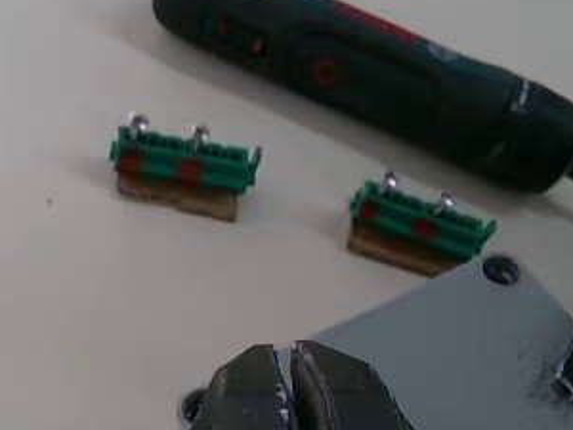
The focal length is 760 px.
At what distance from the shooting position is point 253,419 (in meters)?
0.072

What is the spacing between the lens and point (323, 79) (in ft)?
0.927

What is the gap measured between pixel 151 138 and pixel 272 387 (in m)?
0.168

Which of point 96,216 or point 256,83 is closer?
point 96,216

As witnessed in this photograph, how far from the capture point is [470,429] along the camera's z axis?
124 millimetres

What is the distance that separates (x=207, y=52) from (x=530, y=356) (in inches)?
7.91

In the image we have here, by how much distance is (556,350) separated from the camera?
0.446 ft

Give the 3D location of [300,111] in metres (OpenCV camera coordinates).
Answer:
(0.005, -0.039, 0.297)

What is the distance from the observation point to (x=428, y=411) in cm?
12.3

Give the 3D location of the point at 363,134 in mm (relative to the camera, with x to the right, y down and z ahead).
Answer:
(29, -30, 297)

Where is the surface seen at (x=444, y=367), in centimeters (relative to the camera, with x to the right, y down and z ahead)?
(2.7, 2.6, 12.8)

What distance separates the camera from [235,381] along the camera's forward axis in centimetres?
7.9

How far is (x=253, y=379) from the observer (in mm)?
80

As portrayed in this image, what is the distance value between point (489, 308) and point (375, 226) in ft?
0.387

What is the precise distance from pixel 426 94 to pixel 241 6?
0.240 feet

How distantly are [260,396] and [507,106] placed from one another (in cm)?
22.3

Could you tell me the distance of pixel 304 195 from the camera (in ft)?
0.879

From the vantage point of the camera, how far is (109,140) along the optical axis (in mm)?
257

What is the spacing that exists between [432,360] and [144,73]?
0.193 metres
